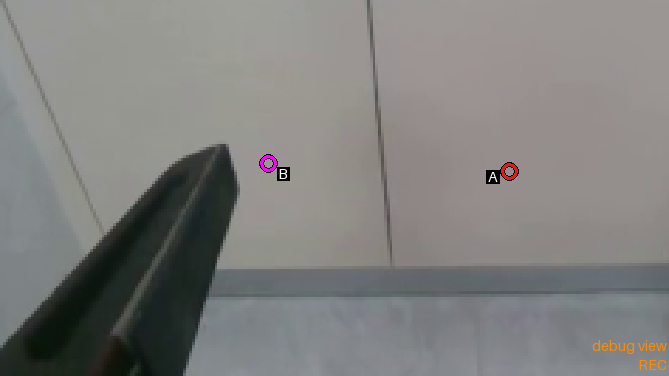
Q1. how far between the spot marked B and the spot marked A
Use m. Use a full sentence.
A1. The distance of the spot marked B from the spot marked A is about 0.323 m.

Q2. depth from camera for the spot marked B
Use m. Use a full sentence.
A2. The z-distance from the camera to the spot marked B is 0.865 m.

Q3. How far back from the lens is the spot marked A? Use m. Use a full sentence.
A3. Seen from the camera, the spot marked A lies at a depth of 0.828 m.

